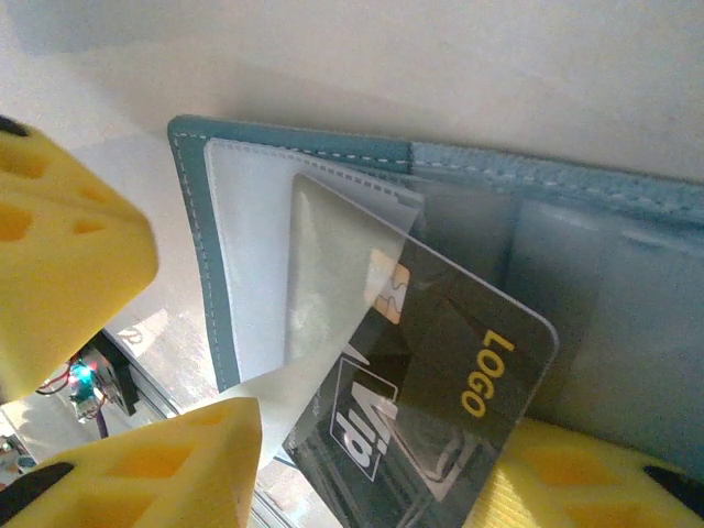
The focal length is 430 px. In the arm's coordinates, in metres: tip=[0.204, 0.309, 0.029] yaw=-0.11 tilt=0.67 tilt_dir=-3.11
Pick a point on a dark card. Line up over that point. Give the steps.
Dark card: pixel (440, 408)
Going straight down, the gripper lands at: (356, 418)
Error right in the picture ~ 0.019 m
Error up in the picture ~ 0.019 m
Picture right, in the arm's axes = (cos(yaw), sin(yaw)) = (cos(-0.11), sin(-0.11)) = (0.994, -0.110)
Picture up, in the arm's axes = (-sin(yaw), cos(yaw)) = (0.110, 0.994)
Move = error right * picture right + error up * picture up = 0.019 * (0.994, -0.110) + 0.019 * (0.110, 0.994) = (0.021, 0.017) m
Goal = tip + move = (0.204, 0.309) + (0.021, 0.017) = (0.225, 0.326) m
Distance to move = sqrt(0.021**2 + 0.017**2) = 0.027 m
Lined up before the move (within 0.02 m)? 0.027 >= 0.02, so no
